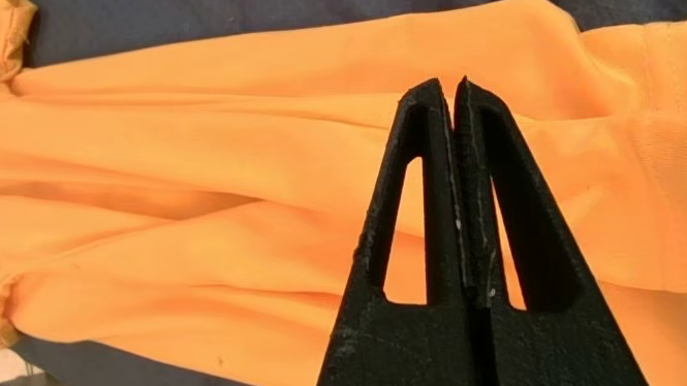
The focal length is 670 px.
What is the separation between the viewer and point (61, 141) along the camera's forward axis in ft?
1.222

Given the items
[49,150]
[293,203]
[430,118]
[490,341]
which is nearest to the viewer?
[490,341]

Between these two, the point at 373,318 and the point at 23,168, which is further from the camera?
the point at 23,168

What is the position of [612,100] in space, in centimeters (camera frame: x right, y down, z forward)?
(8.8, -3.0, 21.1)

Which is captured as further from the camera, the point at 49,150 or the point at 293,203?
the point at 49,150

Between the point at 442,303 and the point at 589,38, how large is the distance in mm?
174

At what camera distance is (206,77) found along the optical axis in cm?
33.0

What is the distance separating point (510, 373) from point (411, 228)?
155 mm

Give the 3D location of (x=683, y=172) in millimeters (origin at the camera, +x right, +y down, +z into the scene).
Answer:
(96, -6, 181)

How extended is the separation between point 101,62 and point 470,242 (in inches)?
13.13

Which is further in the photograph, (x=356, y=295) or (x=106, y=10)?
(x=106, y=10)

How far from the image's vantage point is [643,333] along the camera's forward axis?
21.1 cm

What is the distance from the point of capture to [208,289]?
323 mm

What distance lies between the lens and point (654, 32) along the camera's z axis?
21.3 centimetres

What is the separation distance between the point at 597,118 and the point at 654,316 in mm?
67

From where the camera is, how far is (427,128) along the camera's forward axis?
0.117 m

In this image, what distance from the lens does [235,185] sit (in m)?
0.303

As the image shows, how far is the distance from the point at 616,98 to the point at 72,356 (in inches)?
14.12

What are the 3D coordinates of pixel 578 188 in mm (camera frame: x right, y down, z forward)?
(74, -2, 206)

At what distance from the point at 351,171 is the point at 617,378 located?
0.632 ft

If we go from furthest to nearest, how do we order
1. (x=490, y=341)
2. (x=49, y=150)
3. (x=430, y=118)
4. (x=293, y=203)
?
(x=49, y=150) → (x=293, y=203) → (x=430, y=118) → (x=490, y=341)

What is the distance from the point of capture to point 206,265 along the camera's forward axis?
319 millimetres

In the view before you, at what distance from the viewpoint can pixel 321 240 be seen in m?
0.288
